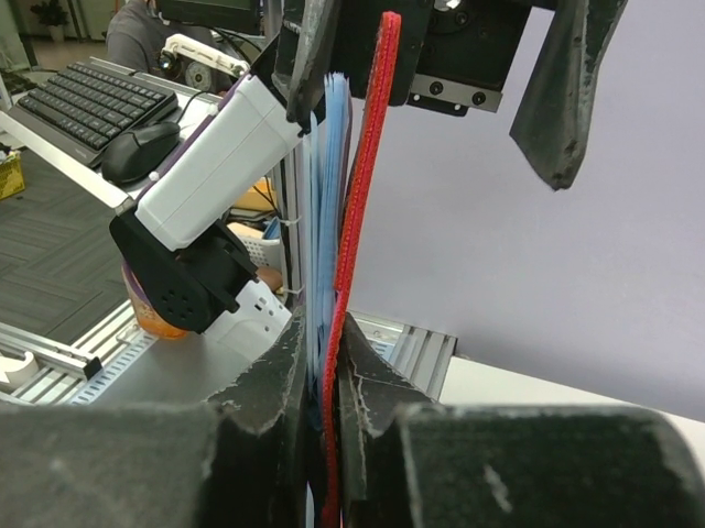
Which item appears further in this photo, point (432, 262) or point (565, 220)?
point (432, 262)

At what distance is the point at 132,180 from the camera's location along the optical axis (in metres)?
0.513

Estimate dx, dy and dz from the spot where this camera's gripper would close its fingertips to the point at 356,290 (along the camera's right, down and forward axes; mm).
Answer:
(15, 30, 694)

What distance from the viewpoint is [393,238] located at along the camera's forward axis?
756 millimetres

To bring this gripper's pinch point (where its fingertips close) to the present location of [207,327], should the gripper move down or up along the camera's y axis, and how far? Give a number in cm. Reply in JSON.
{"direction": "down", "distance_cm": 4.3}

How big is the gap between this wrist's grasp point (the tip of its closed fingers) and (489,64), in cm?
15.0

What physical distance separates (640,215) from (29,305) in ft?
7.778

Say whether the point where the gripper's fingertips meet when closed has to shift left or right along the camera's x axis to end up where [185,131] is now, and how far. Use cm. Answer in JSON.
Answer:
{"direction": "left", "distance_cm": 19.2}

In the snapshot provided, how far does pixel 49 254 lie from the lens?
2.437 metres

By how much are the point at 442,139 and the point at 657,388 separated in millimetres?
489

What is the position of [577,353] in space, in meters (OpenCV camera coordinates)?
(0.343, 0.137, 0.742)

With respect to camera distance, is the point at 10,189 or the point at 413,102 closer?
the point at 413,102

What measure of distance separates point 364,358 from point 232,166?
0.291 meters

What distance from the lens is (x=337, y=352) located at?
106 millimetres

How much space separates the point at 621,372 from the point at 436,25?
0.686 meters

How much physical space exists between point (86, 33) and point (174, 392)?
5062 millimetres

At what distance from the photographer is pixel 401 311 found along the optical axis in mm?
830

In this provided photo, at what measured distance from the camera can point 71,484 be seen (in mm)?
30

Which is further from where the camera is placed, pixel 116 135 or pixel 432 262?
pixel 432 262

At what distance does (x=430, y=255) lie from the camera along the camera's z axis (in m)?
0.751

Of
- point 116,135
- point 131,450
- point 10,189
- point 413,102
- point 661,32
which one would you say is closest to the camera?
point 131,450

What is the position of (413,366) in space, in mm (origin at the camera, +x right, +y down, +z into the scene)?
(95, 162, 754)

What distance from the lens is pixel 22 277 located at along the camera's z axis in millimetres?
2258

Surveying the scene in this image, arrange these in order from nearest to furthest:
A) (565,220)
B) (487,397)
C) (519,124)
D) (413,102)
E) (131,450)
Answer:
1. (131,450)
2. (519,124)
3. (413,102)
4. (565,220)
5. (487,397)

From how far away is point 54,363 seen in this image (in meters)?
0.721

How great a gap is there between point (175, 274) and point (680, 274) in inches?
24.20

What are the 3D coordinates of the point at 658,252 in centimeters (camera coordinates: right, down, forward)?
(39.0, -1.5, 62.4)
